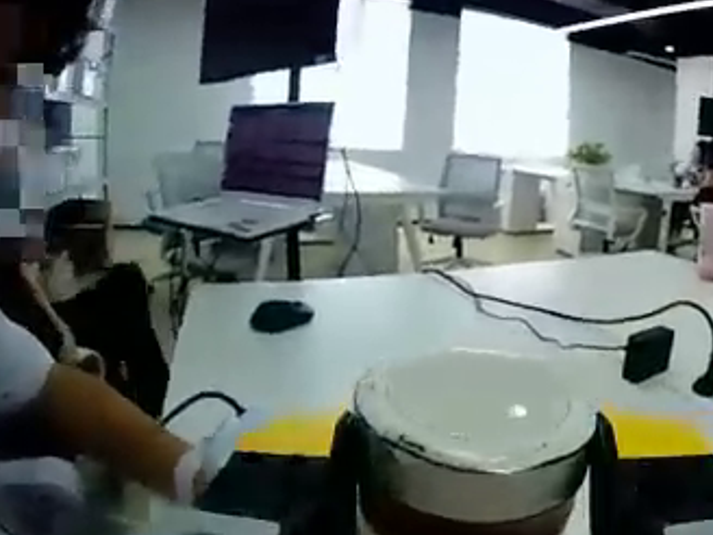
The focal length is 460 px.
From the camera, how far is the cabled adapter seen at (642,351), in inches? 18.7 in
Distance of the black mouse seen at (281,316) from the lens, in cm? 68.7 cm
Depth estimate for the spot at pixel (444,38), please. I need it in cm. 457.2 cm
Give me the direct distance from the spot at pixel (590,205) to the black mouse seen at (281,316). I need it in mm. 3178 mm
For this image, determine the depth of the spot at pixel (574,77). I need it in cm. 494.3 cm
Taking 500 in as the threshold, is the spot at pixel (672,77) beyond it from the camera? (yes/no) No
